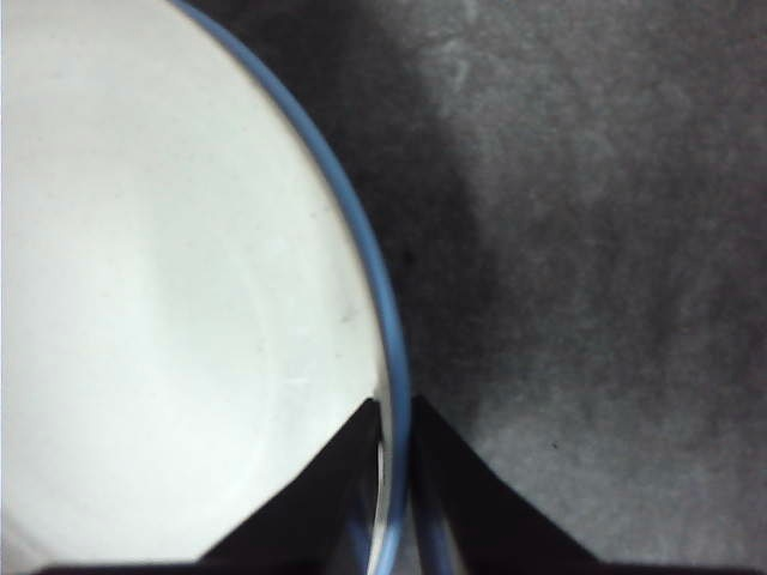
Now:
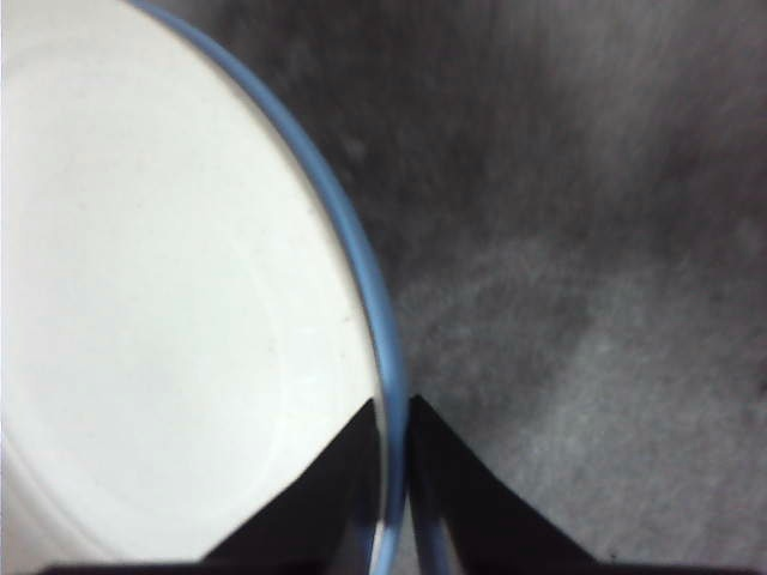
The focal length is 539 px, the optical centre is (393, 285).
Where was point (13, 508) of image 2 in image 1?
out of view
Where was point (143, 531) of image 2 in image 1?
out of view
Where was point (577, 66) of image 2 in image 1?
out of view
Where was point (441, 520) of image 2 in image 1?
on the gripper
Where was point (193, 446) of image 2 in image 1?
out of view
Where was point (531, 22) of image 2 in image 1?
out of view
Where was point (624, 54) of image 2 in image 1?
out of view
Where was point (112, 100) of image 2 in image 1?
out of view
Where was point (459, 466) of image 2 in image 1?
on the gripper
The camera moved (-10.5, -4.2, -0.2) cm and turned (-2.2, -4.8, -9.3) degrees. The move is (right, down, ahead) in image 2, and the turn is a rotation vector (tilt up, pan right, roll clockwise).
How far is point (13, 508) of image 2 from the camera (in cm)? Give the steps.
Match in image 1: out of view, so can't triangulate
Depth ≈ 20.1 cm
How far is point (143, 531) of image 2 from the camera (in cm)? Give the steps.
Match in image 1: out of view, so can't triangulate
Depth ≈ 18.5 cm
